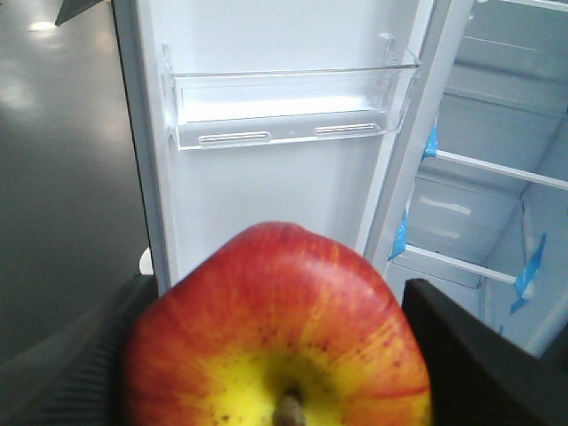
Compare the depth of pixel <120, 348> and pixel <497, 261>; which is closer to the camera? Format: JSON
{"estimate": "pixel <120, 348>"}
Depth estimate for pixel <91, 295>, please. In mm, please. Format: JSON
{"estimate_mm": 1660}
How far back from the lens is pixel <415, 92>? In mm, please. Format: JSON
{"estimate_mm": 625}
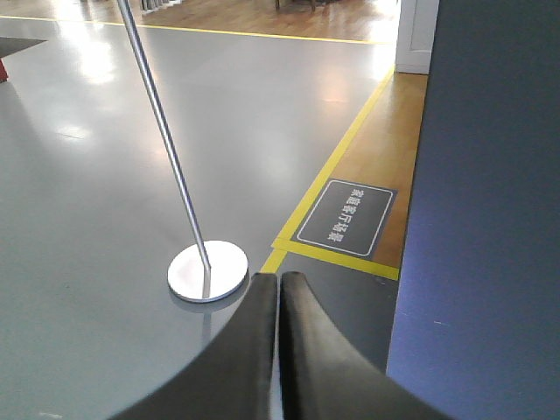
Compare the depth of pixel <522, 234> and pixel <236, 60>; which is closer to the camera? Format: JSON
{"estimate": "pixel <522, 234>"}
Depth estimate for pixel <502, 159>, please. In mm, please. Format: JSON
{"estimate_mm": 467}
How far back from the lens is pixel <101, 80>? In mm, please. Format: JSON
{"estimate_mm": 3217}
